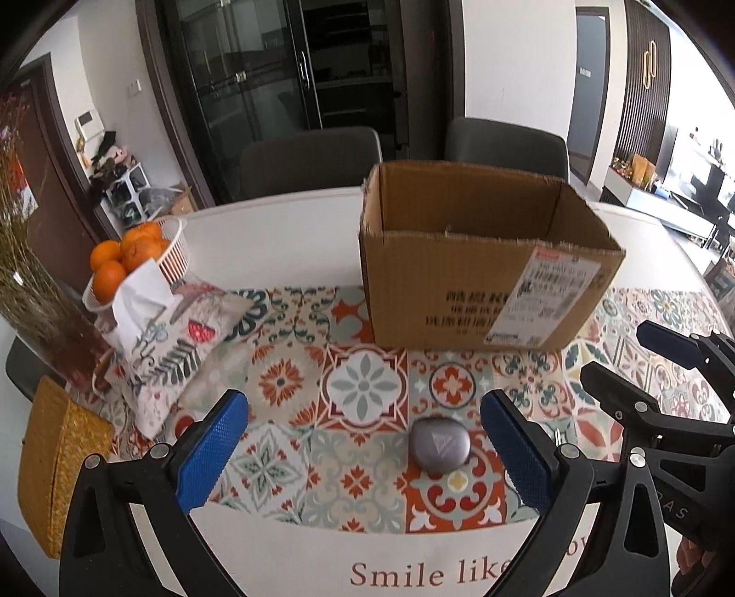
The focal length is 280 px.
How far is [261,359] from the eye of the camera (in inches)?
12.74

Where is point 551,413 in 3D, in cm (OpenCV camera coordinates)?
(20.1, 10.8, 24.1)

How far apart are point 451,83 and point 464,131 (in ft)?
2.145

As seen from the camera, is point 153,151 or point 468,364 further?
point 153,151

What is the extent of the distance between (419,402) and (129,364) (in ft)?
1.117

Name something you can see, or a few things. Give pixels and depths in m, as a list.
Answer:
- grey rounded case [439,443]: 0.218 m
- open cardboard box [483,284]: 0.216 m

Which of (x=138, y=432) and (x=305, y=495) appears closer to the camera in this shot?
(x=305, y=495)

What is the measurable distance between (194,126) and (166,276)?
4.699 feet

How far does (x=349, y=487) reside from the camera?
22.6 centimetres

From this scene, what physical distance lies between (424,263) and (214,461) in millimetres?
185

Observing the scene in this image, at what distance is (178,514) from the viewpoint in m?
0.042

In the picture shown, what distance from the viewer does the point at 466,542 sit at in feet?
0.581

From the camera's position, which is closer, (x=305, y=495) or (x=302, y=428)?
(x=305, y=495)

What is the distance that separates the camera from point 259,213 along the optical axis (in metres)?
0.552

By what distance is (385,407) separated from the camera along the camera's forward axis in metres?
0.273

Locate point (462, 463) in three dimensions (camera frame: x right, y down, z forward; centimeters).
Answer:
(8.5, 13.1, 21.0)

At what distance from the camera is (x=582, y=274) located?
187 millimetres

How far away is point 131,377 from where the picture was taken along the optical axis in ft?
0.799
